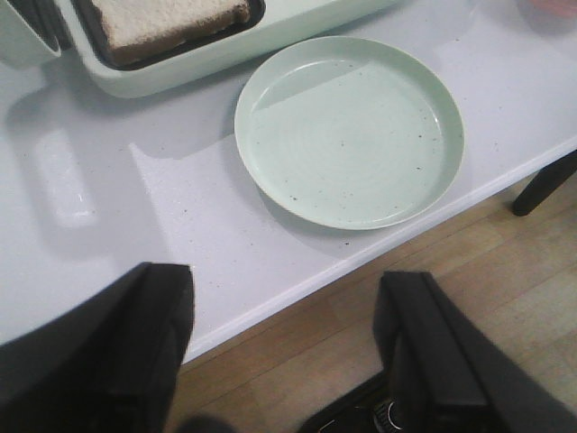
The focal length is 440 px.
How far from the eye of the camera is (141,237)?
1.098 ft

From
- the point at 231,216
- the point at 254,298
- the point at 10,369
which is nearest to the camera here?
the point at 10,369

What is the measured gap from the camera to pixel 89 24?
34.3 cm

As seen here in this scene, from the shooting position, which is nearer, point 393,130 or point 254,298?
point 254,298

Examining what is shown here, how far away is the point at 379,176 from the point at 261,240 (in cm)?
10.8

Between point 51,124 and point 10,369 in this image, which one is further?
point 51,124

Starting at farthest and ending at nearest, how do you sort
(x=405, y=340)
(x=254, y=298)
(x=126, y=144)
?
1. (x=126, y=144)
2. (x=254, y=298)
3. (x=405, y=340)

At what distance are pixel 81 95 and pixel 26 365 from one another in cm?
36.5

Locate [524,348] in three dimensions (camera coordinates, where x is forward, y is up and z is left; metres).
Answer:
(1.081, -0.369, -0.570)

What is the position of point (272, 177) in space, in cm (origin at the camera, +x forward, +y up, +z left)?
(35.2, 1.5, 1.3)

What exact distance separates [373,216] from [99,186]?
217mm

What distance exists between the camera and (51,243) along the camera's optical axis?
0.331 m

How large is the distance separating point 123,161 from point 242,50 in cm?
13.3

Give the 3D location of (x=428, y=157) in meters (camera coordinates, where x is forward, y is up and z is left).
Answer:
(0.365, 0.032, -0.115)

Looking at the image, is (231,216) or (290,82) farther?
(290,82)

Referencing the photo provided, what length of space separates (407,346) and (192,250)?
26.2 cm

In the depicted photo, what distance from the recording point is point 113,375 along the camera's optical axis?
0.077 meters

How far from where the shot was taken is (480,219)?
1218 mm

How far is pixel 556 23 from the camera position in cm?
44.4

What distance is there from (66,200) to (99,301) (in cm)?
29.0

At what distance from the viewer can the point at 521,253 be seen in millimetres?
1184

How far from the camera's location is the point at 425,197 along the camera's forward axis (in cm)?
34.7

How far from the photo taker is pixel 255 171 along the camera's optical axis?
35.0 cm
